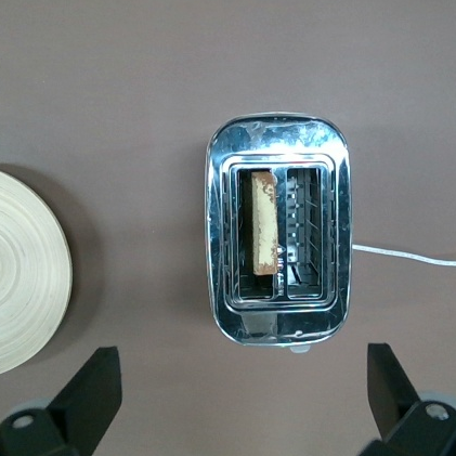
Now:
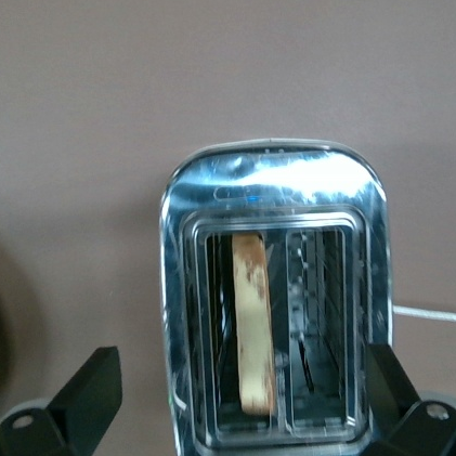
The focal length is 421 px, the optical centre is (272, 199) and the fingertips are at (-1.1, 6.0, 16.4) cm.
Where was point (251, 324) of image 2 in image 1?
[265, 215]
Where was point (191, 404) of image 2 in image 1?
[223, 276]
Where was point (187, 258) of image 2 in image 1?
[224, 185]
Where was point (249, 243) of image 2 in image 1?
[264, 173]
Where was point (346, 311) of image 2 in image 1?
[322, 220]
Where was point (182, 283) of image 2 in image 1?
[221, 200]
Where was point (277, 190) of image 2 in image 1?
[281, 142]
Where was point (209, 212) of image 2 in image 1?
[239, 155]
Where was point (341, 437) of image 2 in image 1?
[319, 303]
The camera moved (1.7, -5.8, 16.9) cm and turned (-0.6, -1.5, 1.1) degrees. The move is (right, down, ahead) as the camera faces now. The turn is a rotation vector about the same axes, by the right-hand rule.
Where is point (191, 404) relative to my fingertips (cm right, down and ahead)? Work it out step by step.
Same point in image 1: (223, 276)
Lens distortion: small
Without the rotation = (223, 276) rotated by (0.6, 1.5, -1.1) degrees = (236, 272)
Parallax in y = 272 - 404 = -132 px
Pixels from centre = 272 - 199 = 73 px
Depth = (focal length * move down - pixels from centre * move ahead) / parallax = (421 * (-5.8) - 73 * 16.9) / (-132) = (-2441.8 - 1233.7) / (-132) = -3675.5 / (-132) = 27.8 cm
Right of the camera ~ -5.4 cm
Down from the camera ~ 13.7 cm
Offset = (right, down, depth) - fingertips = (-5.4, 13.7, 27.8) - (-1.1, 6.0, 16.4) = (-4.3, 7.7, 11.4) cm
Would closing now pinch that exact spot? no
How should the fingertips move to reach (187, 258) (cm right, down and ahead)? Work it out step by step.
Same point in image 1: (224, 185)
Lens distortion: small
Without the rotation = (224, 185) rotated by (0.6, 1.5, -1.1) degrees = (235, 181)
Parallax in y = 181 - 258 = -77 px
Pixels from centre = 181 - 199 = -18 px
Depth = (focal length * move down - pixels from centre * move ahead) / parallax = (421 * (-5.8) - (-18) * 16.9) / (-77) = (-2441.8 - (-304.2)) / (-77) = -2137.6 / (-77) = 27.8 cm
Right of the camera = (x - centre x) * depth / focal length = (187 - 272) * 27.8 / 421 = -5.6 cm
Down from the camera = (y - centre y) * depth / focal length = (258 - 199) * 27.8 / 421 = 3.9 cm
Offset = (right, down, depth) - fingertips = (-5.6, 3.9, 27.8) - (-1.1, 6.0, 16.4) = (-4.5, -2.1, 11.4) cm
Would closing now pinch that exact spot? no
